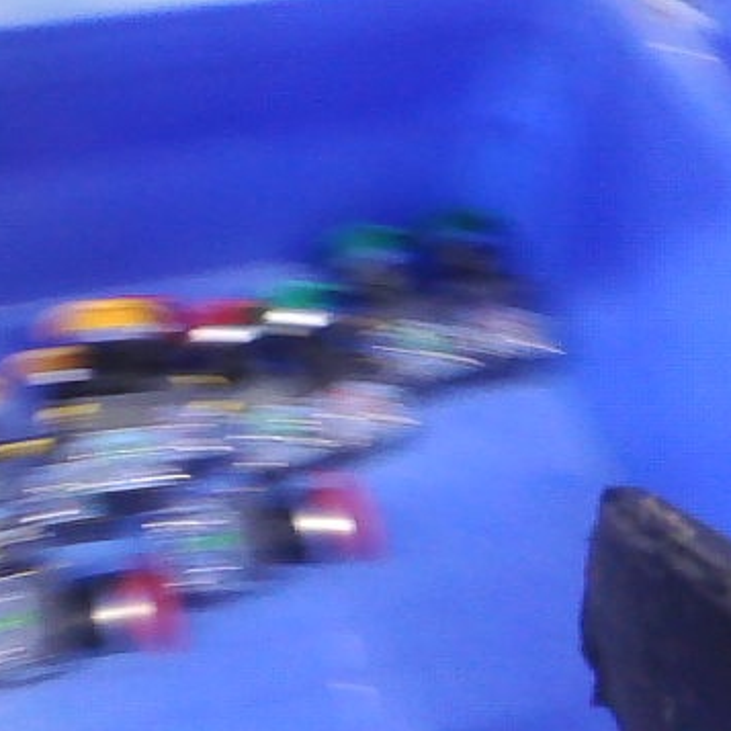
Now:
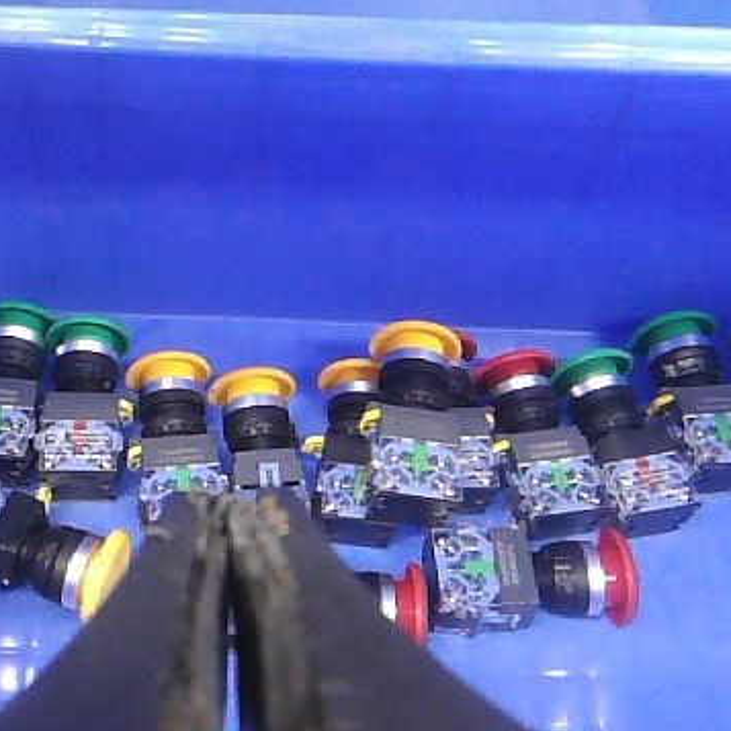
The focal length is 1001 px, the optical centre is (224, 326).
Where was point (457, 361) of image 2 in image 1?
[157, 325]
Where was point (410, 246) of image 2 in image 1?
[83, 215]
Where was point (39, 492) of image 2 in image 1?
out of view
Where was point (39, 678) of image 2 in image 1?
on the gripper
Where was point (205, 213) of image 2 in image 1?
out of view
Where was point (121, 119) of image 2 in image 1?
out of view
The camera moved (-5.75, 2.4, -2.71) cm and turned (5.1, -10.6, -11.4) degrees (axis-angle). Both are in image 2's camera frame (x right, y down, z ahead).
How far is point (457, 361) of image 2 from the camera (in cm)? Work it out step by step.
Same point in image 1: (157, 325)
Lens distortion: small
Corrected for the turn = (157, 325) rotated by (-5.1, 10.6, 11.4) degrees = (334, 419)
Parallax in x = 334 - 457 = -123 px
Pixels from centre = 334 - 224 = 110 px
Depth = (focal length × move right - pixels from centre × move ahead) / parallax = (1001 × (-5.75) - 110 × (-2.71)) / (-123) = (-5755.75 - (-298.1)) / (-123) = -5457.65 / (-123) = 44.4 cm
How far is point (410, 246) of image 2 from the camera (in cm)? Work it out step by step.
Same point in image 1: (83, 215)
Lens distortion: small
Corrected for the turn = (83, 215) rotated by (-5.1, 10.6, 11.4) degrees = (284, 298)
Parallax in x = 284 - 410 = -126 px
Pixels from centre = 284 - 224 = 60 px
Depth = (focal length × move right - pixels from centre × move ahead) / parallax = (1001 × (-5.75) - 60 × (-2.71)) / (-126) = (-5755.75 - (-162.6)) / (-126) = -5593.15 / (-126) = 44.4 cm
